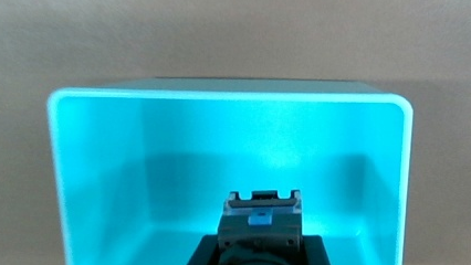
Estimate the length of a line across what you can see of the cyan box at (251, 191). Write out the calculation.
True size ≈ 14.1 cm
Edge pixels: (59, 195), (406, 188)
Apparent size = √((406 − 59)² + (195 − 188)²) = 347 px
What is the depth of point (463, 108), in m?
0.23
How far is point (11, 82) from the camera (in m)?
0.24
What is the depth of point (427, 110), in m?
0.23
